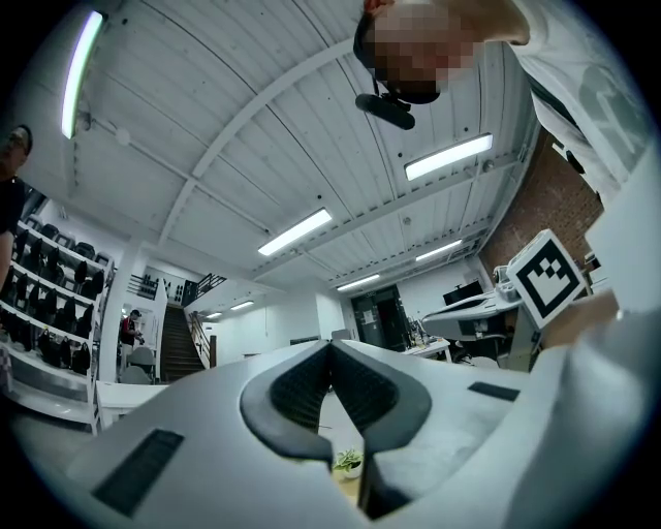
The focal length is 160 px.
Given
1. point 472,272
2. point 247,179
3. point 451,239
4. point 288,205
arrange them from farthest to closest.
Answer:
point 472,272 > point 451,239 > point 288,205 > point 247,179

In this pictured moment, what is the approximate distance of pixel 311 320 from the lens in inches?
147.76

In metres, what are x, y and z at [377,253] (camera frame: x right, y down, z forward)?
(1.205, -0.293, 3.768)

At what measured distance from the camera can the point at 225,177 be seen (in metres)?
1.50

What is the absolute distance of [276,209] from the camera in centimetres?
209.9

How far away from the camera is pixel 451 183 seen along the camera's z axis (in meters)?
1.88

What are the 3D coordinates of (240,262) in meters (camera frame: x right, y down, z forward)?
(-1.910, -0.053, 3.091)

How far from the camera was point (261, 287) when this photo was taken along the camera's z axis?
3849mm

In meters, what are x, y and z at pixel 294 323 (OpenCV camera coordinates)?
(-0.894, 1.537, 3.895)

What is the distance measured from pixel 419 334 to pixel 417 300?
2067 mm

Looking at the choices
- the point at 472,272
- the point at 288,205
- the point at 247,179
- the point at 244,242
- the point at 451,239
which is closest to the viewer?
the point at 247,179

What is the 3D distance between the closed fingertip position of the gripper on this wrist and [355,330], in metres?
5.11

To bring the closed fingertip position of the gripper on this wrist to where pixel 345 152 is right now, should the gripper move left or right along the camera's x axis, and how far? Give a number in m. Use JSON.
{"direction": "right", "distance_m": 0.179}

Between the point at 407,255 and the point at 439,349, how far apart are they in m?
2.75

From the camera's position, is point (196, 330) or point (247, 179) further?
point (196, 330)

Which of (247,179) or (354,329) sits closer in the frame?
(247,179)

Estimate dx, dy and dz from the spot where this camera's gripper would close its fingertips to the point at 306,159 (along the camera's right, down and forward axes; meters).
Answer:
(-0.265, -1.250, 1.444)

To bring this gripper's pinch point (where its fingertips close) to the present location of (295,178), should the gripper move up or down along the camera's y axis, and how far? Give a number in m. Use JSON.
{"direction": "up", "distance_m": 1.119}

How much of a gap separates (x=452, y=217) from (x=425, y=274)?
222.5cm

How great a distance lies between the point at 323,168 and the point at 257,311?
4.33 meters

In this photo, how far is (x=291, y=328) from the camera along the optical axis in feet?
12.75

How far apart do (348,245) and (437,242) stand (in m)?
2.43

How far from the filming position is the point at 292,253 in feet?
8.82

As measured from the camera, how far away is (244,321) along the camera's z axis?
178.40 inches

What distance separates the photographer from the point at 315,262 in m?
3.66

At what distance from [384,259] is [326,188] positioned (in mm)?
2826

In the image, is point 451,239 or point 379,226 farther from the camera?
point 451,239
